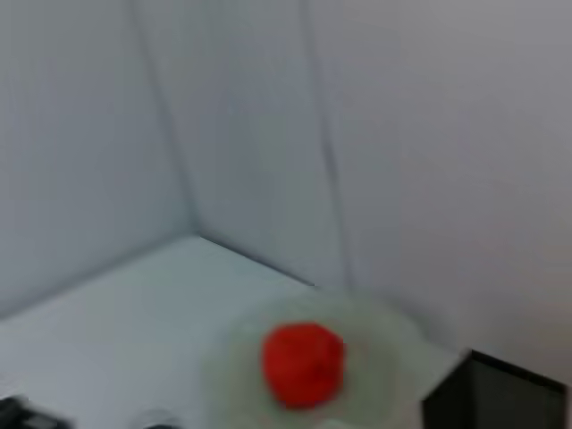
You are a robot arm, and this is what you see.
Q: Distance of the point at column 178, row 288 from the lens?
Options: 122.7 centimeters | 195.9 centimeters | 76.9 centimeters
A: 76.9 centimeters
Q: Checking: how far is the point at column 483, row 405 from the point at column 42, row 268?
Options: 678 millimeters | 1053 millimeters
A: 678 millimeters
